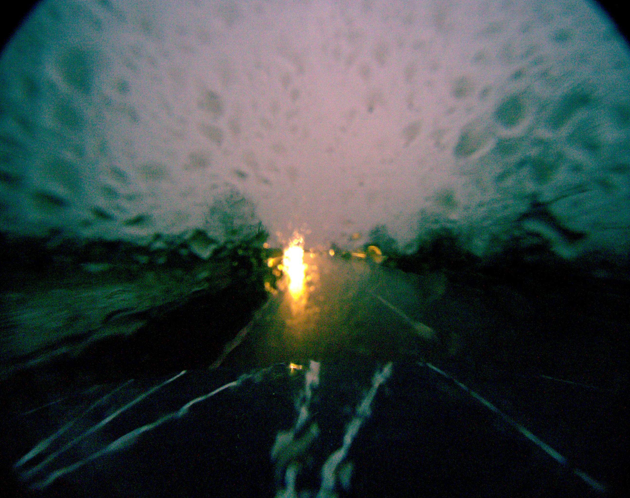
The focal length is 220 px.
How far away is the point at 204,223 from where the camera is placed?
20904 mm

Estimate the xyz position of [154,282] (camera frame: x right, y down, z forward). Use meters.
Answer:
(-22.00, 4.25, 30.05)

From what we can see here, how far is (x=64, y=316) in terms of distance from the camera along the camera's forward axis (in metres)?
13.2

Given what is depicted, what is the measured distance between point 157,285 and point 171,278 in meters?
11.0

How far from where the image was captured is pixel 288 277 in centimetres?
1301

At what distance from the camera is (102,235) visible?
6101mm

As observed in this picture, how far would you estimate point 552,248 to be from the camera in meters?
19.7

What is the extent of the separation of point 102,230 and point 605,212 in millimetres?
33060

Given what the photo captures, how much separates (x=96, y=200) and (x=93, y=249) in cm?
127

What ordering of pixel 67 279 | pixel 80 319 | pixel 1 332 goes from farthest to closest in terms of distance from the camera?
pixel 67 279
pixel 80 319
pixel 1 332

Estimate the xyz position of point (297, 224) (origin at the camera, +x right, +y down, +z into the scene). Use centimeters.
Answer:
(-26, -38, 307)

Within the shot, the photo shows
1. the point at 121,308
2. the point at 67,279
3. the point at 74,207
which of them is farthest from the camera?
the point at 67,279

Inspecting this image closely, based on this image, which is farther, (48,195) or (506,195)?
(506,195)

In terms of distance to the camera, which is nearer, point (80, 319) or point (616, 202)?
point (80, 319)

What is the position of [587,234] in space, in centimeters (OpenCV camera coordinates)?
(2478, -158, 2018)

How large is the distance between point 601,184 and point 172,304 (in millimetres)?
35873

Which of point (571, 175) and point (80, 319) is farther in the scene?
point (571, 175)

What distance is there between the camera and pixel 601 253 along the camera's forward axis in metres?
19.3

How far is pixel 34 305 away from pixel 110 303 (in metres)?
4.66

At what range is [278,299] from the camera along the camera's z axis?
292 inches

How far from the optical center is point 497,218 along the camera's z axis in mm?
21694

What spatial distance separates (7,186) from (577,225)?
3407 cm

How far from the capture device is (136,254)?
3109 inches
